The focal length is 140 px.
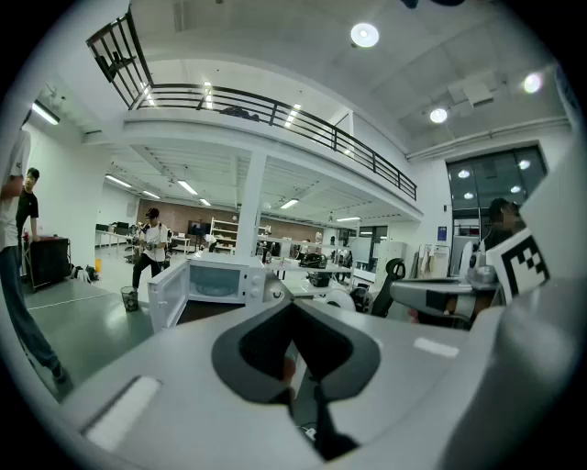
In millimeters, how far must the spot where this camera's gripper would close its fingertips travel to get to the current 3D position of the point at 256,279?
636

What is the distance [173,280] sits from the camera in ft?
1.415

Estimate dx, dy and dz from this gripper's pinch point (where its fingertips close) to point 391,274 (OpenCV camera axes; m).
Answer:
(0.738, 0.252, 0.784)

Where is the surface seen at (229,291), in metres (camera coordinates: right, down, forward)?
(-0.366, 0.335, 0.740)

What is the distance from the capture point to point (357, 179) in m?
2.364

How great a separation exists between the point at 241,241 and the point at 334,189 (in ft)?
8.413

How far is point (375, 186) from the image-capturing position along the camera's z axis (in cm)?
258.1

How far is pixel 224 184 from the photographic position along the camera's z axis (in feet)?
11.895

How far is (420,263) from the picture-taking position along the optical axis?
335.3 centimetres

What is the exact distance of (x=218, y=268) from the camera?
2.193 feet

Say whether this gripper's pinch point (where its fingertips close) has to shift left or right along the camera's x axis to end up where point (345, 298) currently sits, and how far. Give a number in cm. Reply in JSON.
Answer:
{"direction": "right", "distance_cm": 37.3}

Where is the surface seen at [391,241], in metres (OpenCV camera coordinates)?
(3.538, 0.265, 4.339)

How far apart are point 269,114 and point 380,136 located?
11.260 ft

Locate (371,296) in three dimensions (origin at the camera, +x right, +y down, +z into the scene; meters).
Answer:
(0.674, 0.535, 1.034)

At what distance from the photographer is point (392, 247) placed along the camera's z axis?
4256 millimetres

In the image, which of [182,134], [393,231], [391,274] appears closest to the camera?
[391,274]

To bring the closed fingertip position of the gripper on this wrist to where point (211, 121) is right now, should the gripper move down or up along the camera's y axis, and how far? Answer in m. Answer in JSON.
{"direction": "up", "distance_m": 1.532}

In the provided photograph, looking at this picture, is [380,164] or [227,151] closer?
[227,151]

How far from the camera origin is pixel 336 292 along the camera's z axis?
3.250 ft

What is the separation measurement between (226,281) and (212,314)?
199mm

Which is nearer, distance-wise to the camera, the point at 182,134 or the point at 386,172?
the point at 182,134

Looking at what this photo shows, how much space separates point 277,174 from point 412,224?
15.755 ft

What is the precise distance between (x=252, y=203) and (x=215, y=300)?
1.303m

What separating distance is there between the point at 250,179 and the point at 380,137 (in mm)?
4151

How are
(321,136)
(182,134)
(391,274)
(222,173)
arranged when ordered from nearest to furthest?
(391,274) < (182,134) < (321,136) < (222,173)

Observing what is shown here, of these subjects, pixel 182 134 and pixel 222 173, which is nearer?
pixel 182 134

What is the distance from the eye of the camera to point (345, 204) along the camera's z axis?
419.6 centimetres
